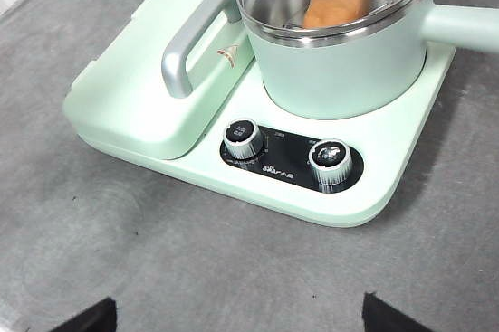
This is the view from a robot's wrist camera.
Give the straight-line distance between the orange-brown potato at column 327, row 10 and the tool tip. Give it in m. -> 0.284 meters
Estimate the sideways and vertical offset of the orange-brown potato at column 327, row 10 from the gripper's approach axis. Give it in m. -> right: 0.069 meters; up: 0.104 meters
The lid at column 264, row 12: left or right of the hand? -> right
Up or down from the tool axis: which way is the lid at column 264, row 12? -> up
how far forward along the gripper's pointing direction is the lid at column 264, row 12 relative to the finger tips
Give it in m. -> 0.296 meters
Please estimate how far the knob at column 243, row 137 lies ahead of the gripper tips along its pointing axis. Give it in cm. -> 25.7 centimeters
